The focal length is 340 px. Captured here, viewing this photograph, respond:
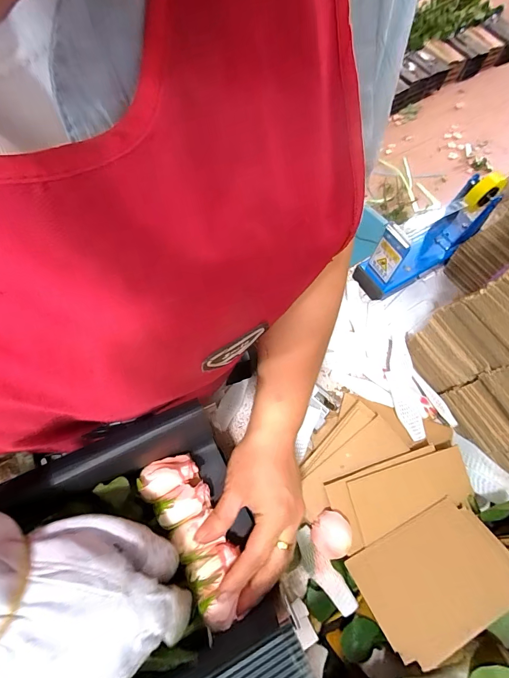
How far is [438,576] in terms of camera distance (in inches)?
13.96

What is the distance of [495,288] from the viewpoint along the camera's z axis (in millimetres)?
318

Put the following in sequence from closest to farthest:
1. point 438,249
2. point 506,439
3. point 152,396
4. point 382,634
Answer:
point 152,396, point 382,634, point 506,439, point 438,249

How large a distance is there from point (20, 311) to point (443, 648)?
0.444 meters

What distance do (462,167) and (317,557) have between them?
8.280ft

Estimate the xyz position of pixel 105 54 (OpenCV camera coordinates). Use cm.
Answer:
(-5.1, -9.7, 11.7)

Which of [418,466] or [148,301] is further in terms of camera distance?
[418,466]

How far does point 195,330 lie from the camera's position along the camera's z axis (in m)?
0.158

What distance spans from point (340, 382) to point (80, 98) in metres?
0.425

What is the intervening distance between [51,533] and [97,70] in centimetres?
24.3

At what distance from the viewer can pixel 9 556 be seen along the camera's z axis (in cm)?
17.8

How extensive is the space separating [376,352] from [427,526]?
21.7cm

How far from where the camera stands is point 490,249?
47.0cm

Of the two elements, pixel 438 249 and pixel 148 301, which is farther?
pixel 438 249

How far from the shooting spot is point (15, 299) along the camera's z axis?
0.120 m

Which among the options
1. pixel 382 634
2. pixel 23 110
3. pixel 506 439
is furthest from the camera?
pixel 506 439

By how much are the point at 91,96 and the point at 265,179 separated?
69mm

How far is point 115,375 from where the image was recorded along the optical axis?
15.3 centimetres

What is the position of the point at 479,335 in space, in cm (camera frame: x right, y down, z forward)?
(23.2, -0.3, 35.8)

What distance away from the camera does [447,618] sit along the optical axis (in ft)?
1.089

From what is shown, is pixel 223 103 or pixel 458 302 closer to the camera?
pixel 223 103

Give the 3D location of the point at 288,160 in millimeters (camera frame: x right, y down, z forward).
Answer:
(15, -77, 149)

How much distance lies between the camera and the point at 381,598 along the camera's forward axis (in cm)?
34.1
